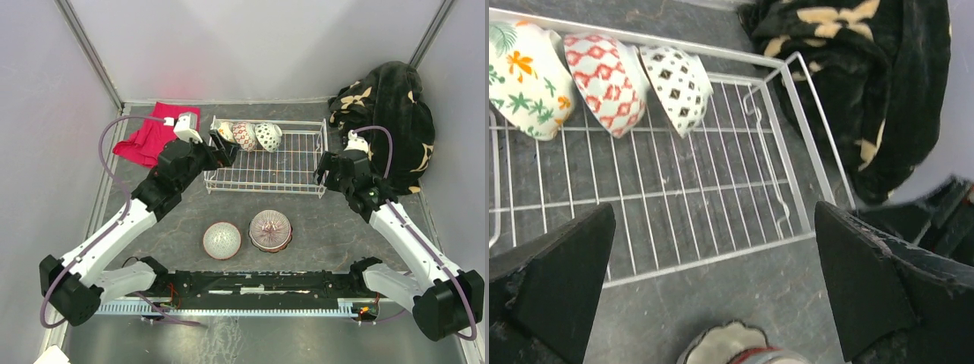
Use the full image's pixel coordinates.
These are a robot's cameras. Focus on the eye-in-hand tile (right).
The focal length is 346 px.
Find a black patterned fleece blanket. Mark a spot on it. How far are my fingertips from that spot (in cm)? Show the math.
Where the fingertips would meet: pixel (712, 209), depth ≈ 14.9 cm
Black patterned fleece blanket: pixel (854, 69), depth ≈ 55.0 cm
Forward = object depth − fingertip depth = 55.0 − 14.9 = 40.1 cm
Right of the fingertips ≈ 22.1 cm
Down from the fingertips ≈ -17.3 cm
Straight-line distance = √(forward² + right² + down²) = √(40.1² + 22.1² + (-17.3)²) = 48.9 cm
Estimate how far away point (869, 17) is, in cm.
54.5
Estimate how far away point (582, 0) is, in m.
0.50
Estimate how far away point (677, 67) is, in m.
0.37
